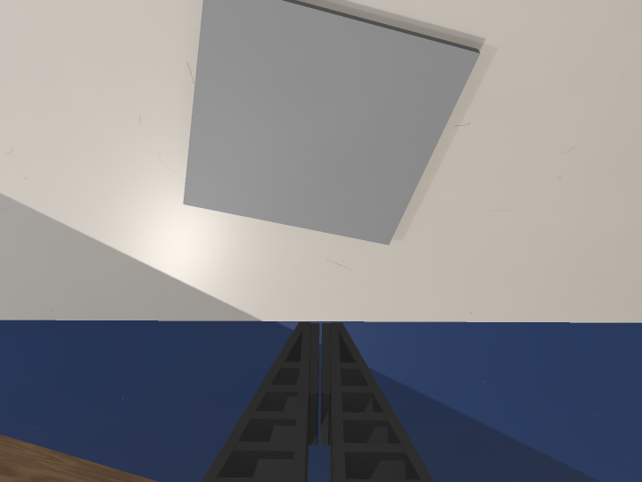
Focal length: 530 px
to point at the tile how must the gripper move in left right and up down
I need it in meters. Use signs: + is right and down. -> (-0.003, -0.051)
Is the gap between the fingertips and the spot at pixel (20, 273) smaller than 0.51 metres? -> yes
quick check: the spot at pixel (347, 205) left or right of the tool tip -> right
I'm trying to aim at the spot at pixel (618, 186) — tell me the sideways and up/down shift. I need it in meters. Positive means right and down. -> (+0.144, -0.014)
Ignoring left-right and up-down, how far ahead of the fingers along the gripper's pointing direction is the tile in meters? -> 0.097
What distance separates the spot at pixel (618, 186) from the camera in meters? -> 0.256
